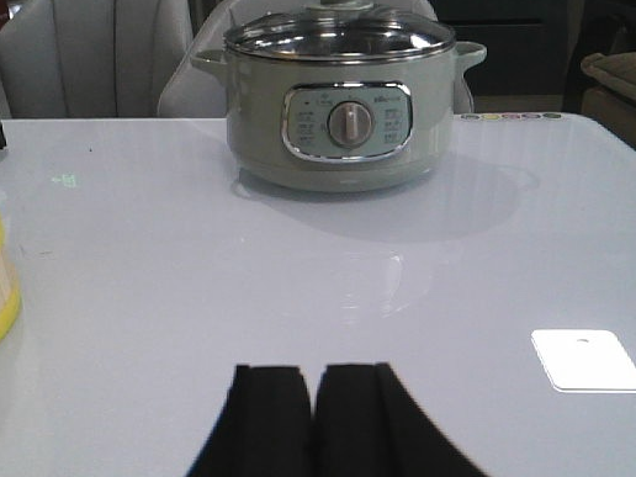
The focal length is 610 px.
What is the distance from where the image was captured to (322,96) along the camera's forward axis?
543 mm

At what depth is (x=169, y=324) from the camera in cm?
42.8

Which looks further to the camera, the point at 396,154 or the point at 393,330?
the point at 396,154

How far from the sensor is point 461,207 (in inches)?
23.56

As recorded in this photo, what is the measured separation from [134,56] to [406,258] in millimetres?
1154

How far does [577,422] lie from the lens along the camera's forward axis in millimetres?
340

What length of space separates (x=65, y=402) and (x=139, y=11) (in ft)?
4.12

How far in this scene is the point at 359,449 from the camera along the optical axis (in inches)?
3.70

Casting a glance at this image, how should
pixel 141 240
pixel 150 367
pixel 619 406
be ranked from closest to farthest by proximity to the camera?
1. pixel 619 406
2. pixel 150 367
3. pixel 141 240

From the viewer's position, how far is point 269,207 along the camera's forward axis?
601 millimetres

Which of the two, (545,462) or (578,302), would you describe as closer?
(545,462)

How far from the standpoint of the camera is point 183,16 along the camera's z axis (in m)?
1.36

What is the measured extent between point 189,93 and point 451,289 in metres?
0.62

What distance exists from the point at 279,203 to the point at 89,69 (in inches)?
42.86

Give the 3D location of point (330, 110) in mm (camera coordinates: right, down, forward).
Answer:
(12, -115, 546)

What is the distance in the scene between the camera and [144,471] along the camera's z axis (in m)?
0.32

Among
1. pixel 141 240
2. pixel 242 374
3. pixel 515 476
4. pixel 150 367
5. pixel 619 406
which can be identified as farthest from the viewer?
pixel 141 240

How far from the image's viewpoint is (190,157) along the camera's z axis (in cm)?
73.0

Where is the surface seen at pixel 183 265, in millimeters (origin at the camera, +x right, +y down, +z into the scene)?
(-112, 23, 502)

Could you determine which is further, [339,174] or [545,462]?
[339,174]

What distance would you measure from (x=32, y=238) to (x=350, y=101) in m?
0.31

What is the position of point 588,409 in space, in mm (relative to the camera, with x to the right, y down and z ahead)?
(153, 97, 348)

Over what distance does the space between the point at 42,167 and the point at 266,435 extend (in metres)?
0.69
